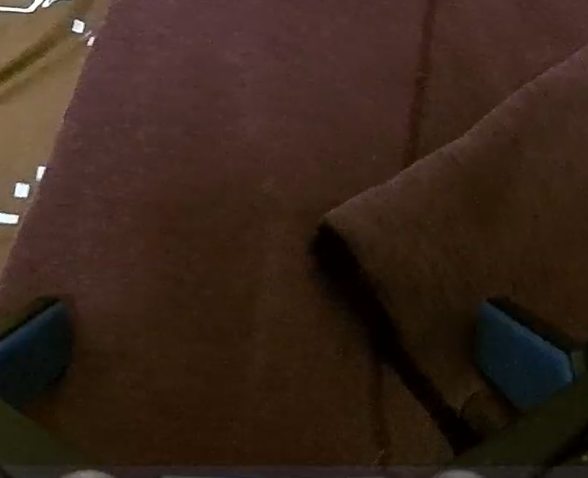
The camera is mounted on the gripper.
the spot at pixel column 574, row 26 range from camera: 0.190 m
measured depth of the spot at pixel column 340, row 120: 0.179 m
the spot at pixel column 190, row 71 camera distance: 0.186 m
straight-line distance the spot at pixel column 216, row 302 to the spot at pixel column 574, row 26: 0.146 m
